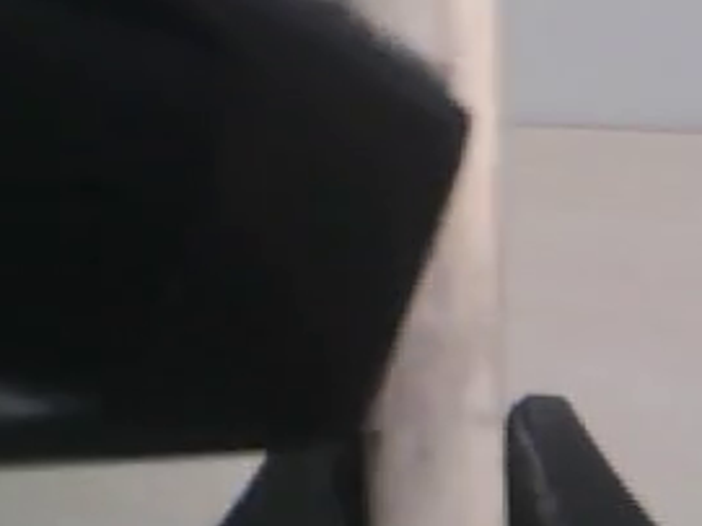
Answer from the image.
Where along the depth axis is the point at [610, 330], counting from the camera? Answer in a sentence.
The point at [610, 330] lies at roughly 41.0 cm from the camera.

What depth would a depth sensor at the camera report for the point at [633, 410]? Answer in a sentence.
In camera coordinates, the point at [633, 410] has a depth of 38.1 cm.

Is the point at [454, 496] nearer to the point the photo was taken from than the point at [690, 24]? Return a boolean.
true

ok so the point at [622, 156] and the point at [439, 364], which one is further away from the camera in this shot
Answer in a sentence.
Between the point at [622, 156] and the point at [439, 364], the one lying at greater depth is the point at [622, 156].

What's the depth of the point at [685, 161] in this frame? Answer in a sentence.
The image puts the point at [685, 161] at a depth of 45.8 cm.

